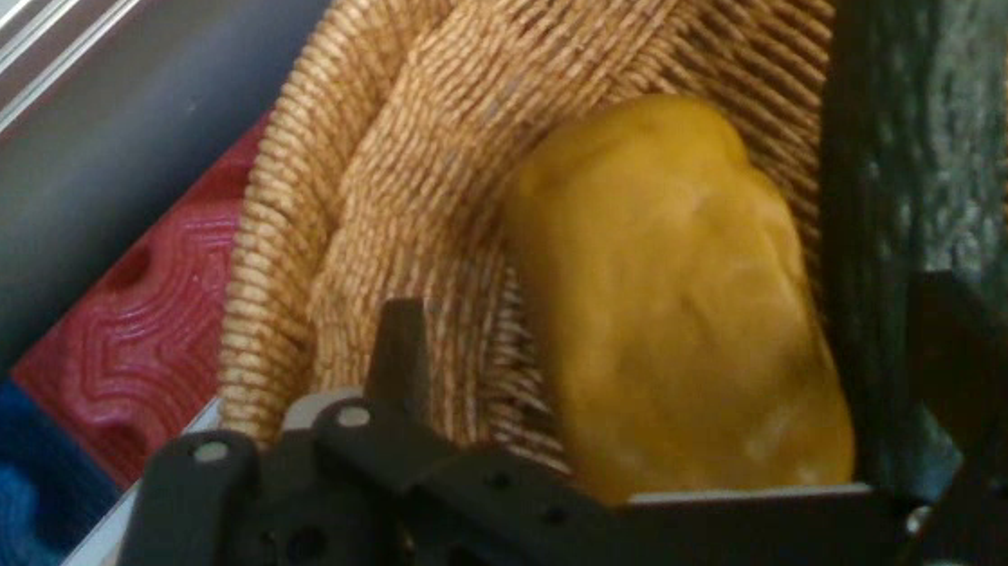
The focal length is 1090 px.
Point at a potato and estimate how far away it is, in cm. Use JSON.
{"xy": [678, 291], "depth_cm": 20.6}
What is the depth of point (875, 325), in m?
0.213
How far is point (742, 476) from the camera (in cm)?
19.5
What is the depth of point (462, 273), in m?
0.247
